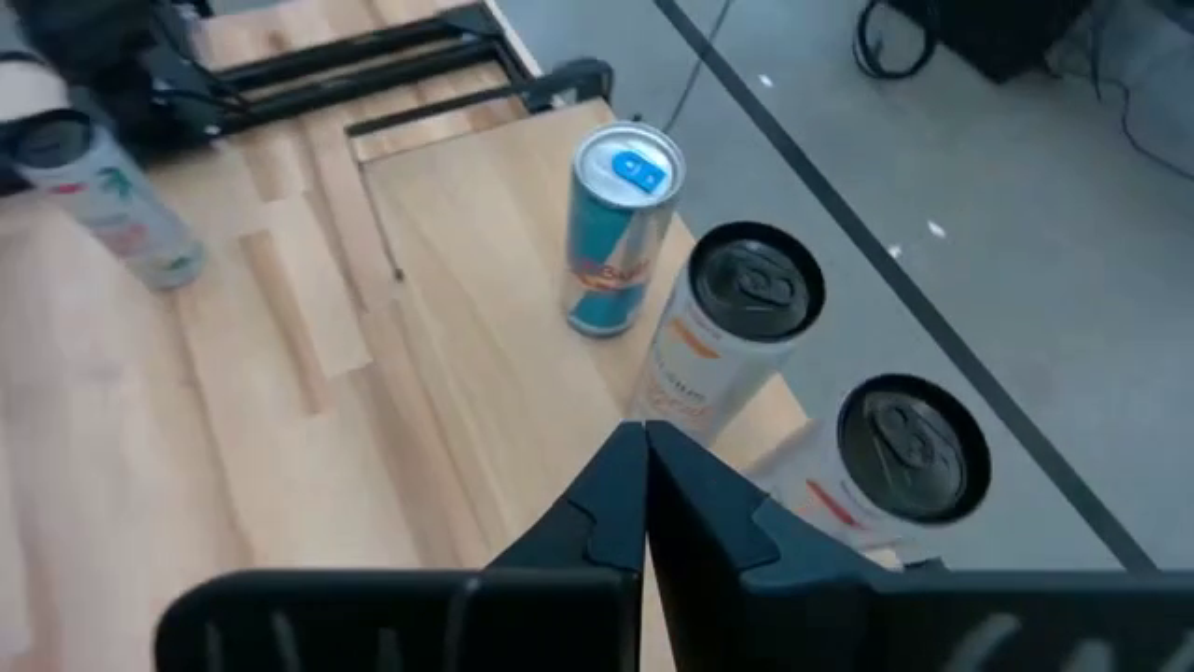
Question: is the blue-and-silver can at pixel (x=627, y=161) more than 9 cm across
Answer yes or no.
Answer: no

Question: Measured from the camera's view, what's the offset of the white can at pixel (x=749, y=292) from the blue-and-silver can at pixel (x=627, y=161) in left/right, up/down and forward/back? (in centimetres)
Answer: 4.4 cm to the right; 6.6 cm down; 5.2 cm back

